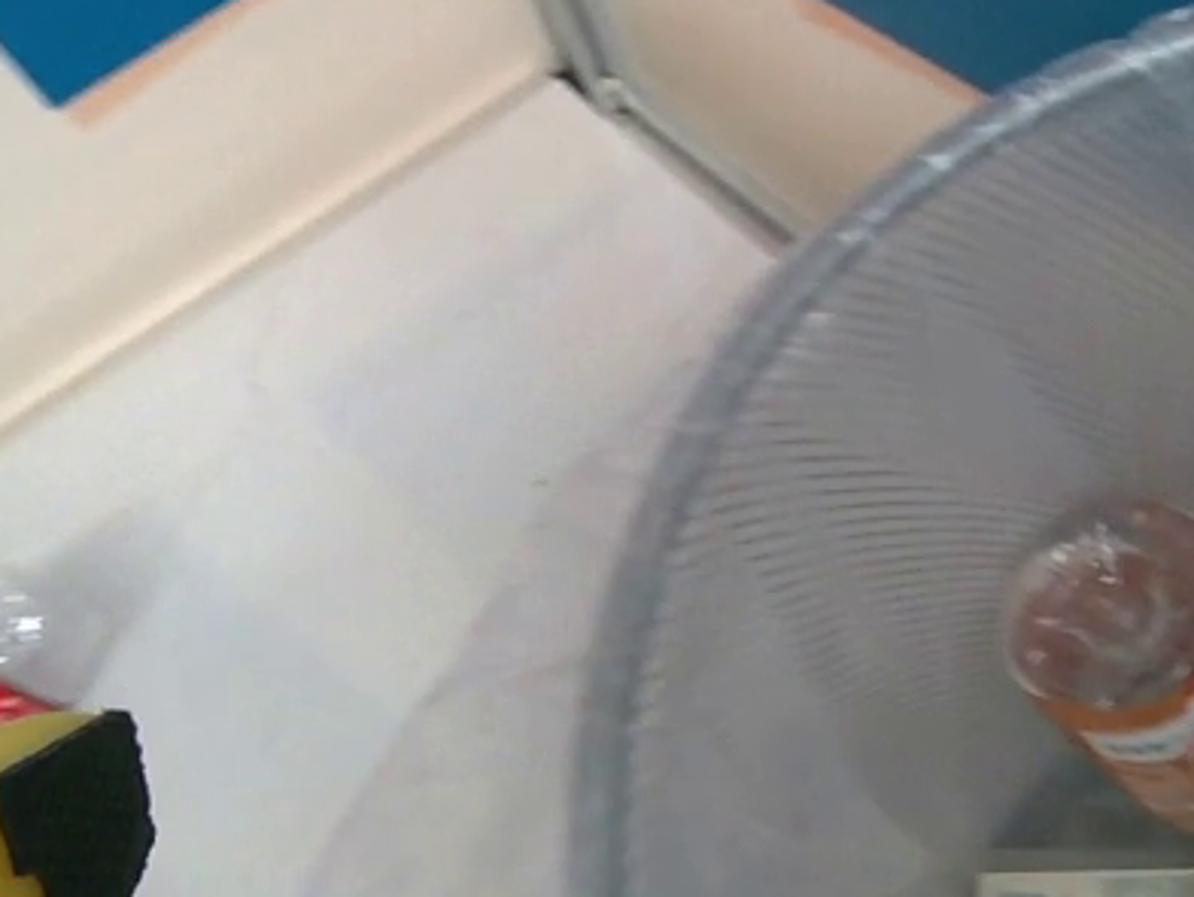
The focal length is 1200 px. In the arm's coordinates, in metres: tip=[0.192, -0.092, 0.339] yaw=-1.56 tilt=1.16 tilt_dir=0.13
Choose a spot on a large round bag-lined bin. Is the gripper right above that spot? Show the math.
Large round bag-lined bin: at (745, 533)
Where the gripper would land: below the picture
Error right in the picture ~ -0.014 m
Error up in the picture ~ 0.063 m
Picture right, in the arm's axes = (cos(yaw), sin(yaw)) = (cos(-1.56), sin(-1.56)) = (0.011, -1.000)
Picture up, in the arm's axes = (-sin(yaw), cos(yaw)) = (1.000, 0.011)
Move = error right * picture right + error up * picture up = -0.014 * (0.011, -1.000) + 0.063 * (1.000, 0.011) = (0.063, 0.015) m
Goal = tip + move = (0.192, -0.092) + (0.063, 0.015) = (0.255, -0.077) m
Length of the move = sqrt(0.063**2 + 0.015**2) = 0.065 m
Lined up (within 0.02 m)? 0.065 >= 0.02, so no
